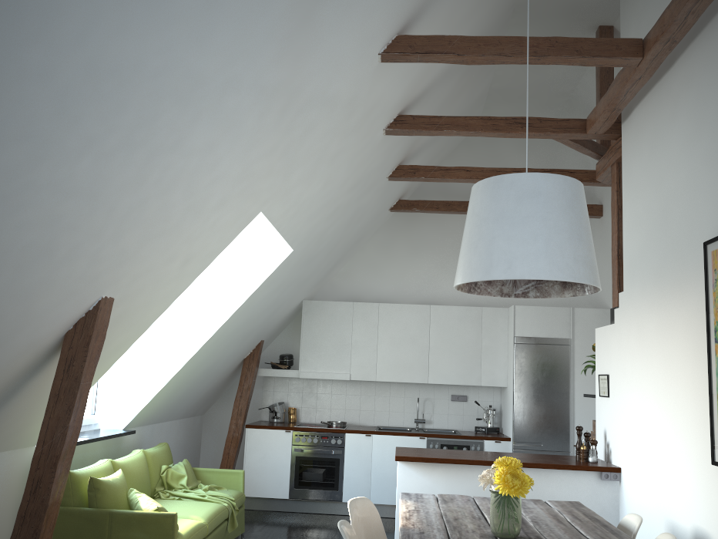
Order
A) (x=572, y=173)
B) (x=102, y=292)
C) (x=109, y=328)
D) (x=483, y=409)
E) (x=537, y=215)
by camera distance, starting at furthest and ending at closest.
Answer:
(x=483, y=409) > (x=572, y=173) > (x=109, y=328) > (x=102, y=292) > (x=537, y=215)

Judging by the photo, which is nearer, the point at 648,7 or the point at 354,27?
the point at 354,27

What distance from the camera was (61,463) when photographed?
357 cm

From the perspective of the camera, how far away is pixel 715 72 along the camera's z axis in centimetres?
375

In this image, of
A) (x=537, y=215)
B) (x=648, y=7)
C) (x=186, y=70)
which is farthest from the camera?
(x=648, y=7)

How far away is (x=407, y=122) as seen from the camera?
5559 millimetres

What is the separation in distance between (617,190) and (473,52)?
2038 millimetres

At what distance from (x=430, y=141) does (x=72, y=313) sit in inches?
183

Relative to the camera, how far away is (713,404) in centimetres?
355

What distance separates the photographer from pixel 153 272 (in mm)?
3984

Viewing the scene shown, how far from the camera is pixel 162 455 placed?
5956 millimetres

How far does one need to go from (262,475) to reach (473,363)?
8.77 feet

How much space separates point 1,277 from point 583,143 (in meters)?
4.64

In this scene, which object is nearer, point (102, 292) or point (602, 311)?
point (102, 292)

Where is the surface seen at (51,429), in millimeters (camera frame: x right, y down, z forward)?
(-1608, 833, 3567)

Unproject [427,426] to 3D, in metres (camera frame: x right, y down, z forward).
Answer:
(0.82, 1.88, 8.19)

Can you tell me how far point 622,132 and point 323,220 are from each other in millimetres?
2598

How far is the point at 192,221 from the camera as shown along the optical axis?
3893mm

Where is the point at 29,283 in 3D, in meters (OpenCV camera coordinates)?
(-1.44, 0.06, 3.00)

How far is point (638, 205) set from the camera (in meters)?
4.91

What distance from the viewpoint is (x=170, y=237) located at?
382cm

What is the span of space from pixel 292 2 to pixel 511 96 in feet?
17.5

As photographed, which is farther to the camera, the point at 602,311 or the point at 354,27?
the point at 602,311
